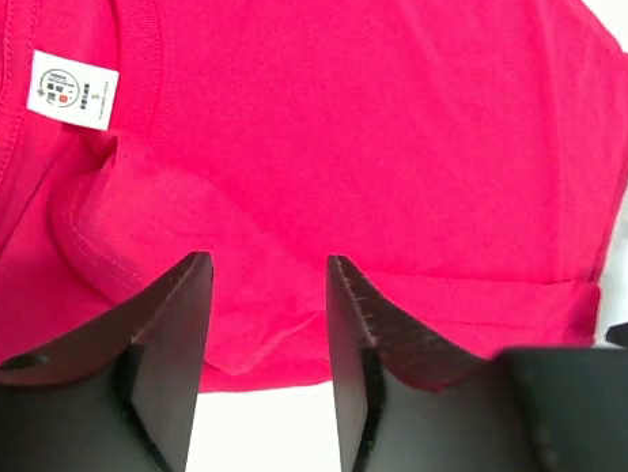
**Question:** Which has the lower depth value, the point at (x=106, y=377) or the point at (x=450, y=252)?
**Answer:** the point at (x=106, y=377)

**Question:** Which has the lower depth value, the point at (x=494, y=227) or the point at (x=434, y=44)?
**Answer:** the point at (x=434, y=44)

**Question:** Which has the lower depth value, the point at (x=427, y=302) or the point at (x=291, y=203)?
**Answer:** the point at (x=291, y=203)

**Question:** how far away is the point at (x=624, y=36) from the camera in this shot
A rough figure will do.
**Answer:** 51 centimetres

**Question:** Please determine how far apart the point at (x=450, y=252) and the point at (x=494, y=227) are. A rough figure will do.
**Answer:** 6 centimetres

